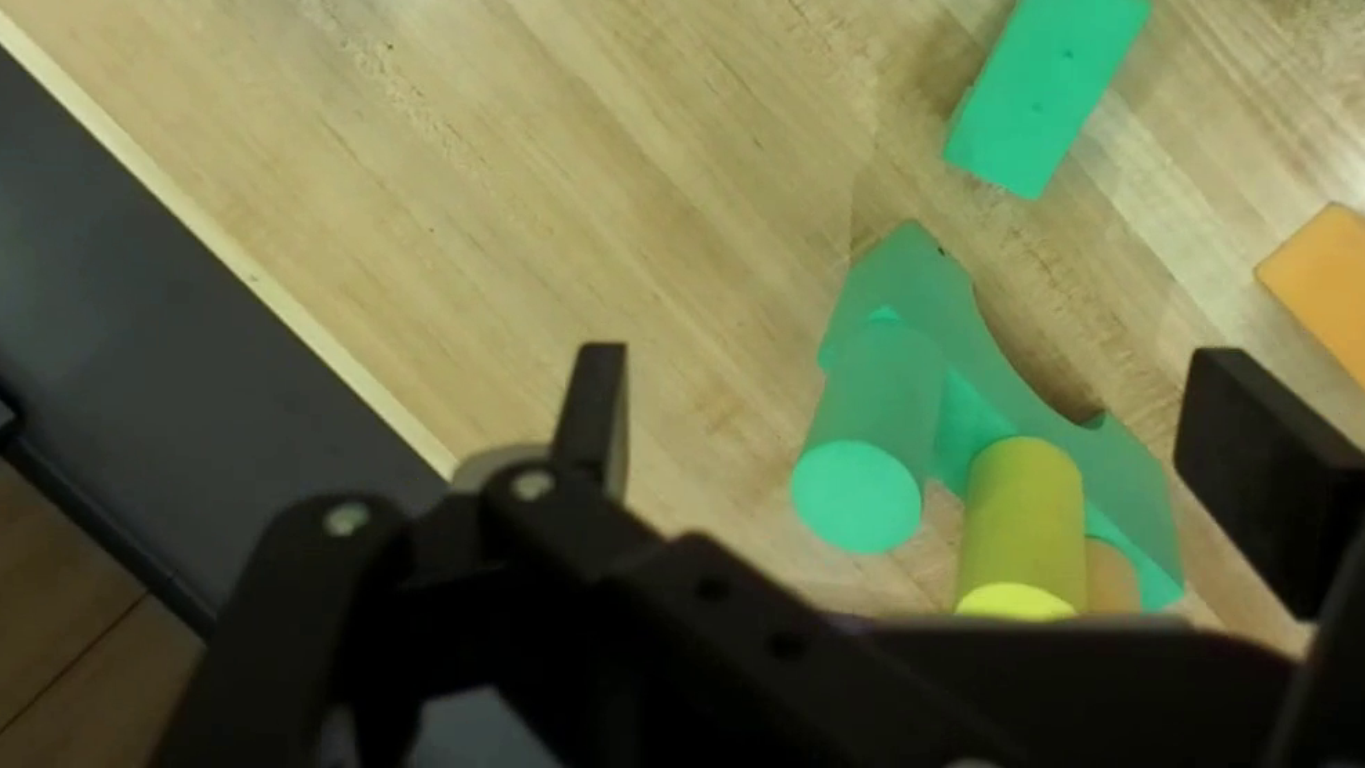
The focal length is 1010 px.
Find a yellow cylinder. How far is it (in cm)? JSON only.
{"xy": [1024, 521], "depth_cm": 31.8}
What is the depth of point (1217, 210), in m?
0.373
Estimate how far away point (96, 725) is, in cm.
205.1
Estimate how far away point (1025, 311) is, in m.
0.413
